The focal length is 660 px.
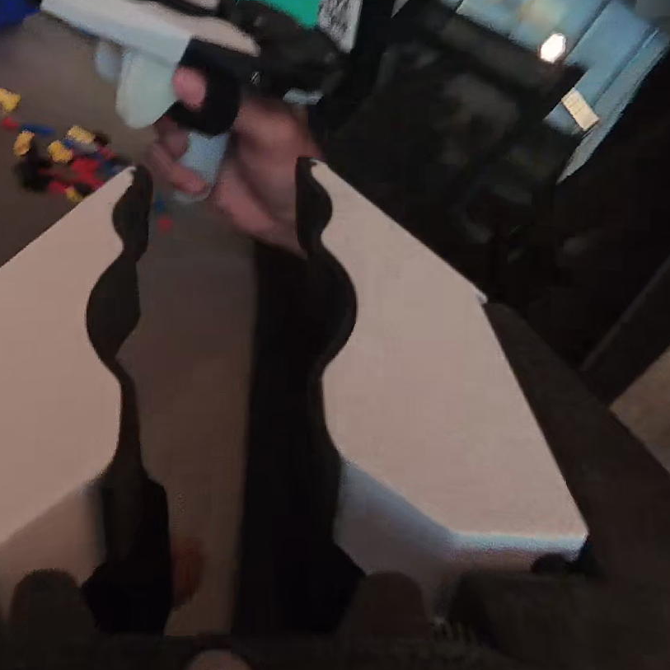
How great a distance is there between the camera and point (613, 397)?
0.281 meters

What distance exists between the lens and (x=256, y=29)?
32.3 cm

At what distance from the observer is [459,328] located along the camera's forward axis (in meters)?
0.095

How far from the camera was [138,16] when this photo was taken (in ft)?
0.862

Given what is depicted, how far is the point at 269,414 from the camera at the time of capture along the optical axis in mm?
295

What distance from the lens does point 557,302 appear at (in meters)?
0.332
